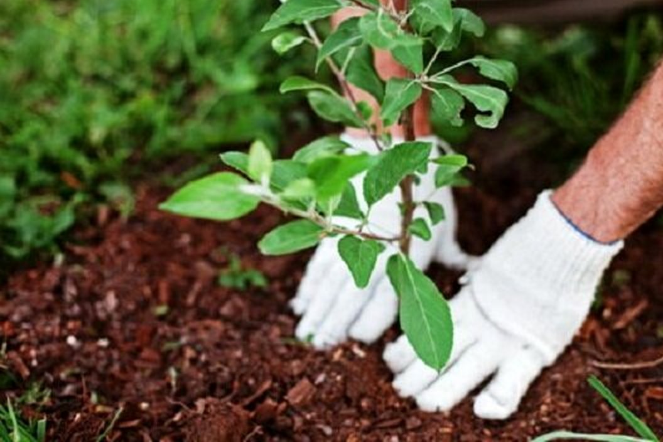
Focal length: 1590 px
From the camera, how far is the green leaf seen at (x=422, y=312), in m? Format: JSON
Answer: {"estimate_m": 1.2}
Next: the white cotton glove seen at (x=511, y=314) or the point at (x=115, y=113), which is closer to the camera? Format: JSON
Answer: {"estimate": "white cotton glove seen at (x=511, y=314)"}
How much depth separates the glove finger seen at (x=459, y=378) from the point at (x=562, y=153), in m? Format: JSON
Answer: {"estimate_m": 0.3}
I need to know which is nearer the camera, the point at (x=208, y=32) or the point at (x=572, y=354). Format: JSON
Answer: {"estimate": "point at (x=572, y=354)"}
